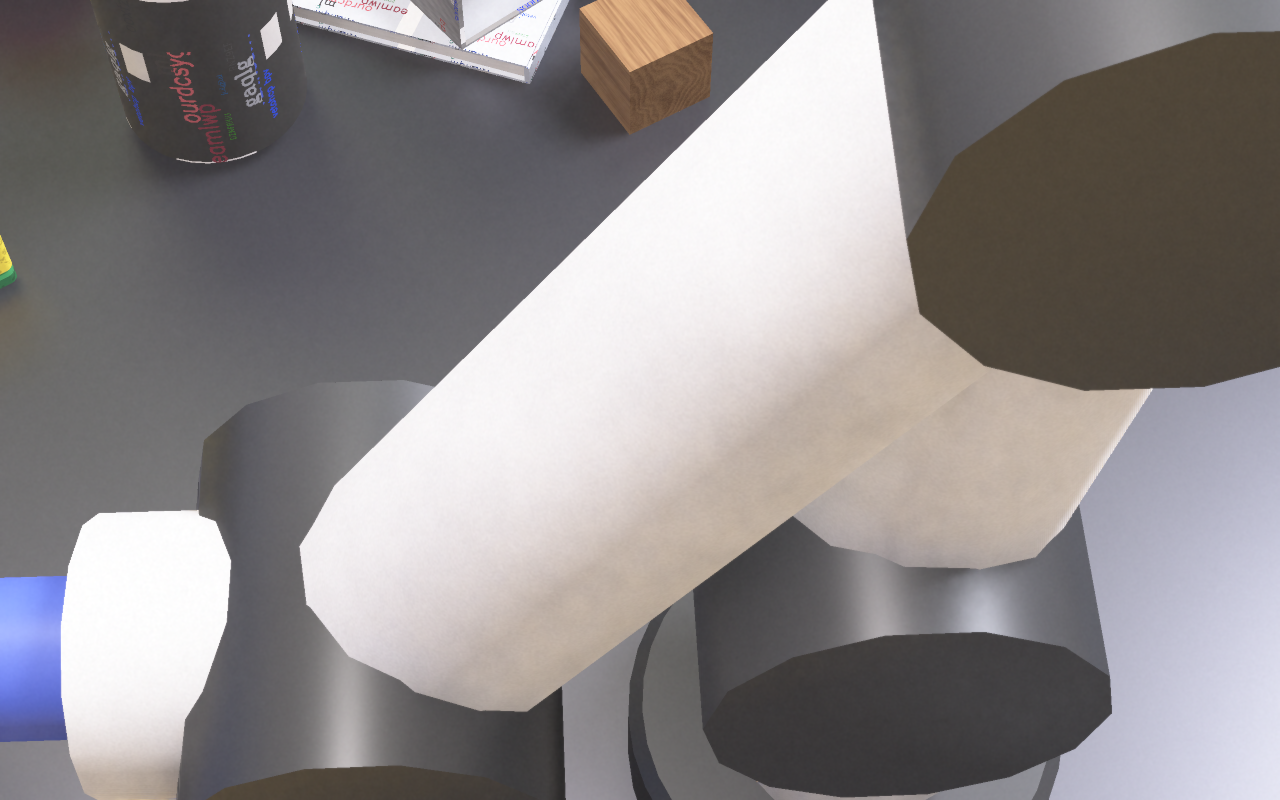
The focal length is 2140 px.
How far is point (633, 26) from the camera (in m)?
0.745
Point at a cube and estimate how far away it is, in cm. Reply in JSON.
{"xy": [645, 57], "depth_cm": 73.8}
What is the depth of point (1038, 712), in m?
0.494
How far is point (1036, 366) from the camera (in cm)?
36.6
